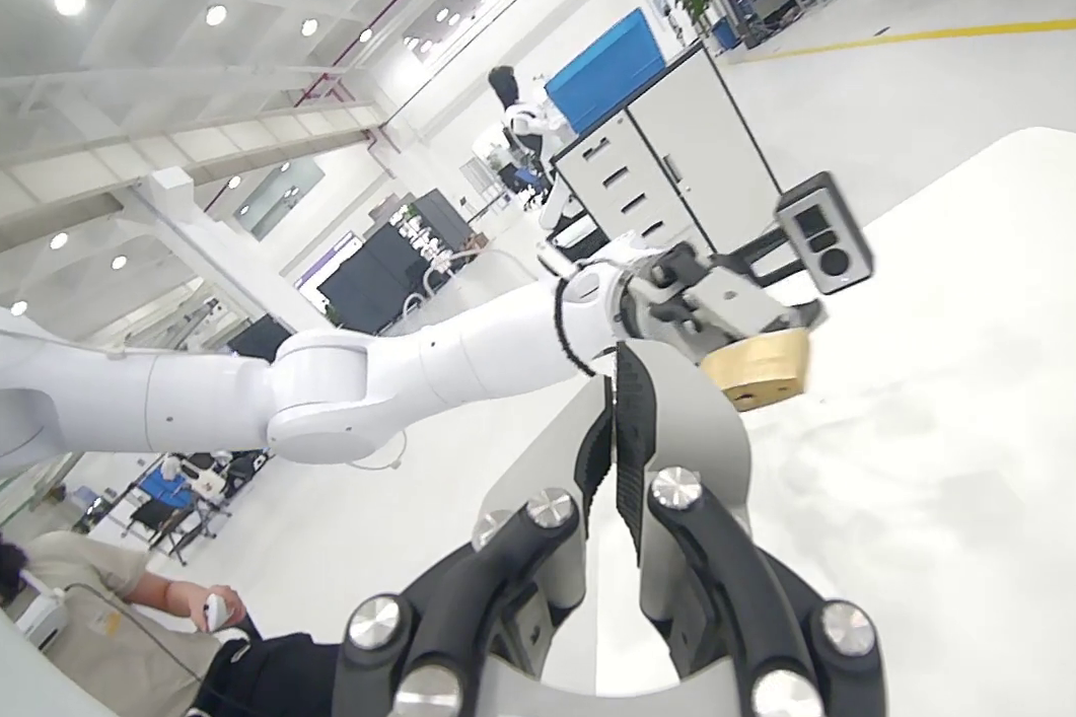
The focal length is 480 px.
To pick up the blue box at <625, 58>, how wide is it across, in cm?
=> Just about 22.9cm.
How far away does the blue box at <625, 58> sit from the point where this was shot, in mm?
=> 1797mm, roughly.
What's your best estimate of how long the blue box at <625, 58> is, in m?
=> I'd put the blue box at <625, 58> at 0.441m.
